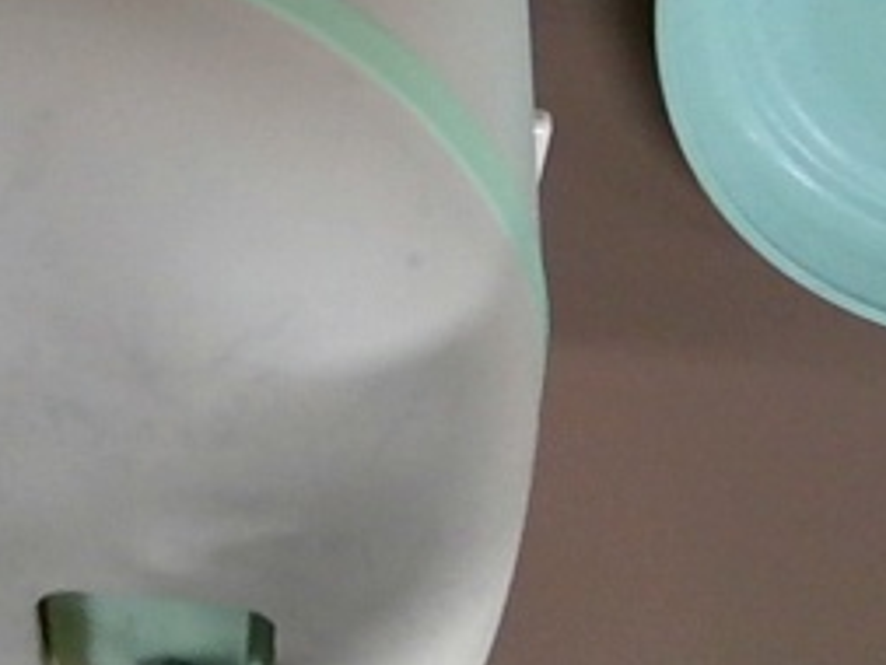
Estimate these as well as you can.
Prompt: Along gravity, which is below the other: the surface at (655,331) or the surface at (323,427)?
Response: surface at (655,331)

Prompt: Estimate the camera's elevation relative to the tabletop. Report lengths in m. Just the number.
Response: 0.261

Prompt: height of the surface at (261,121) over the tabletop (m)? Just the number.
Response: 0.165

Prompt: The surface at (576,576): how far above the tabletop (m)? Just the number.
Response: 0.000

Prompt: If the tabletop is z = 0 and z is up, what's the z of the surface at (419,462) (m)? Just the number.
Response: 0.177

